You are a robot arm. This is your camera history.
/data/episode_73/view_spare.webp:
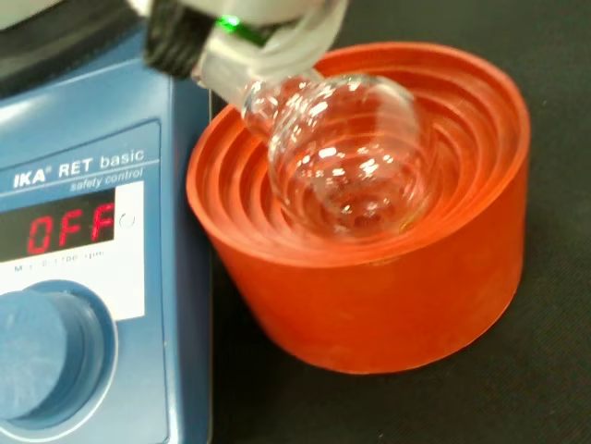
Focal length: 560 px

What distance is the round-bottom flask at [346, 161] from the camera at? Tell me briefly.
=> Around 15.3cm.
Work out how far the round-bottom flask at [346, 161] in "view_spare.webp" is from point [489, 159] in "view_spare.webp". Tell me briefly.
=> They're about 3.7cm apart.
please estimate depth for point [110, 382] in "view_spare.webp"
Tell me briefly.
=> 14.1cm or so.
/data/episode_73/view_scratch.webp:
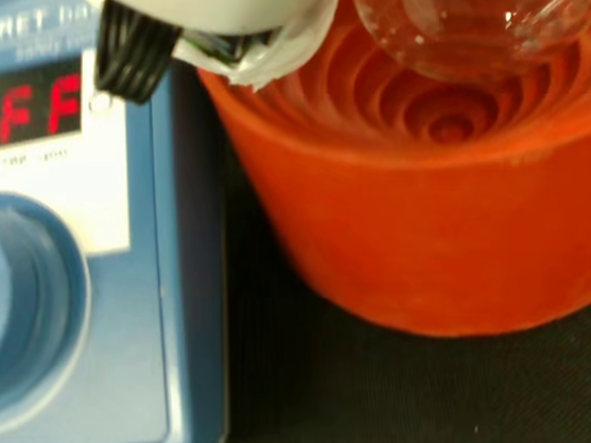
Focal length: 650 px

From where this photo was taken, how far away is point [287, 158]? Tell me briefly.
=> It's roughly 10.1cm from the lens.
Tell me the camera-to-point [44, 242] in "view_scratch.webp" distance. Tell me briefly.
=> Approximately 11.0cm.
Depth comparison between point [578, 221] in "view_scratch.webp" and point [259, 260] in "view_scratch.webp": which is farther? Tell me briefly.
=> That's point [259, 260] in "view_scratch.webp".
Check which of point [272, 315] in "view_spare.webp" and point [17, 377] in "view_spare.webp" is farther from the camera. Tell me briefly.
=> Point [272, 315] in "view_spare.webp", it's more distant.
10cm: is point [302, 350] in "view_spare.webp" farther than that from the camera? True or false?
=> True
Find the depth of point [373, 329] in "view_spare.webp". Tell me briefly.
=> Around 14.3cm.
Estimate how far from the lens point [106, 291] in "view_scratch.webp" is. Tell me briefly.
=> I'd say 10.8cm.
